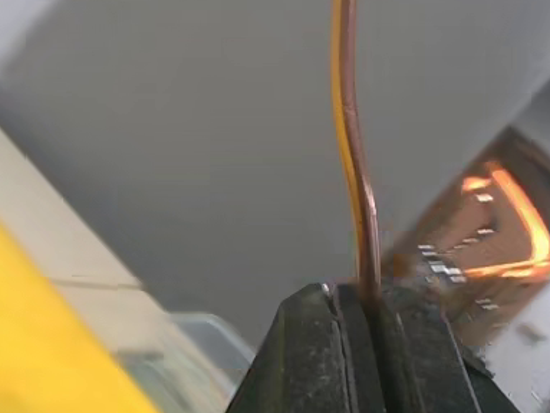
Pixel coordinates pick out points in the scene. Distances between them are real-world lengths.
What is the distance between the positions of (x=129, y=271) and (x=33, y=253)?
0.236 meters

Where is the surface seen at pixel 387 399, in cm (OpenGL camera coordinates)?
(1.3, -2.3, -6.4)

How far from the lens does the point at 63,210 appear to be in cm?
70.6

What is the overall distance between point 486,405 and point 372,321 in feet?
0.062

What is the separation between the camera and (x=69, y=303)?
490 millimetres

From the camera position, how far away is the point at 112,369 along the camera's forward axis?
1.374ft

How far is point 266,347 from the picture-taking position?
7.2cm

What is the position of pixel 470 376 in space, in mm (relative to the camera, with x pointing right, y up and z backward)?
(23, -20, -65)

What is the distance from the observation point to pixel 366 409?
0.061 m

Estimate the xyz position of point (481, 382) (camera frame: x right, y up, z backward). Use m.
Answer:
(0.025, -0.021, -0.066)

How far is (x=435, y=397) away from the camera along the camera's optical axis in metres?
0.061

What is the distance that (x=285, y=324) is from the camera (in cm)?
7.3

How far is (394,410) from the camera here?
0.204ft

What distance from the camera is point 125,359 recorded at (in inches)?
18.21
